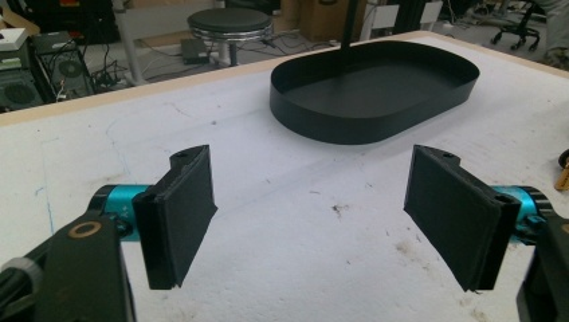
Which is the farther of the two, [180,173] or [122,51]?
[122,51]

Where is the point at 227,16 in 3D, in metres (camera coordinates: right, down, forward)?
(-0.214, -0.539, 1.083)

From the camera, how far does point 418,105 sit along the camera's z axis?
0.965 ft

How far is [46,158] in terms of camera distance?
244 millimetres

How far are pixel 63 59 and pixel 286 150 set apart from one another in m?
1.445

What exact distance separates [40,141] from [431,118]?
39.3 centimetres

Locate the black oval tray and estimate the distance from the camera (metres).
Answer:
[376,94], 0.370 metres

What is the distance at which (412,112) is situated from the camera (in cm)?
29.4

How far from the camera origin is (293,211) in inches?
8.35

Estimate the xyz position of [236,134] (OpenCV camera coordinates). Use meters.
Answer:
(-0.047, -0.026, 0.284)

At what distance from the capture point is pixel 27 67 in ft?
3.521

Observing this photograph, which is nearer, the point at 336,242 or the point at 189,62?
the point at 336,242

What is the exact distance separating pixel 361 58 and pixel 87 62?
2.068 m

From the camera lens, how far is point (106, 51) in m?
2.050

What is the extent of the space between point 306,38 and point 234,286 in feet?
8.955

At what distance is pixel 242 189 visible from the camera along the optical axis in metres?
0.227

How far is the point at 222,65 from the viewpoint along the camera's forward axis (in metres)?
1.980

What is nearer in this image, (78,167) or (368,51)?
(78,167)
